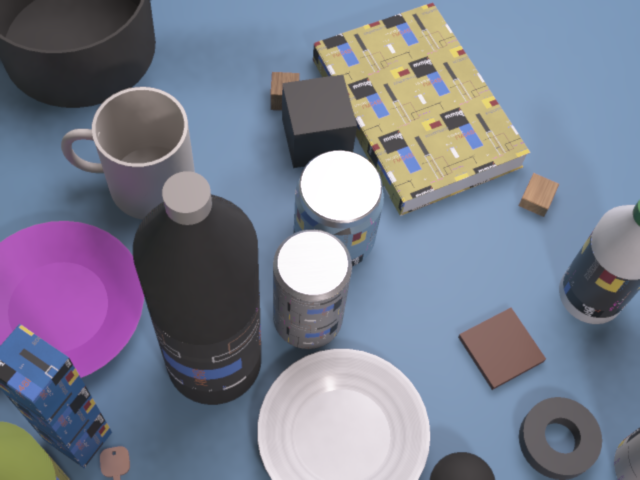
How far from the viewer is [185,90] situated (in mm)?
996

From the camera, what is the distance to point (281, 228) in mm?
927

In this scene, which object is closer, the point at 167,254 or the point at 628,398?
the point at 167,254

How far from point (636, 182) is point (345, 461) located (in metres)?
0.425

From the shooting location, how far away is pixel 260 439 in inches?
31.92

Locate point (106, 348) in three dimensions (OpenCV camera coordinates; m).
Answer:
(-0.194, 0.098, 0.846)

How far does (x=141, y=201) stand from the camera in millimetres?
891

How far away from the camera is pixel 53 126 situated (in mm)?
968

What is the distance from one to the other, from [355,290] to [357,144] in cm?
16.7

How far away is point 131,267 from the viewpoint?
0.879 metres

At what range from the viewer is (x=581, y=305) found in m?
0.875

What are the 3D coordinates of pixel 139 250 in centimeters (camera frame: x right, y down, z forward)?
(-12.4, 0.7, 64.0)

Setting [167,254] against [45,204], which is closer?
[167,254]

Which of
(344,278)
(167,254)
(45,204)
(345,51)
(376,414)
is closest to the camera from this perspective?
(167,254)

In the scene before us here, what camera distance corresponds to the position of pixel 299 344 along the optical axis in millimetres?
858

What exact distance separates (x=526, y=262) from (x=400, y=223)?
130mm

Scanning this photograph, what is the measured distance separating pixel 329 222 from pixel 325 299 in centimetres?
8.7

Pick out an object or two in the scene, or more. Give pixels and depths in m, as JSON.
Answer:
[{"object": "key", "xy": [115, 462], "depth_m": 0.813}, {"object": "box", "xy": [51, 396], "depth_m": 0.660}]
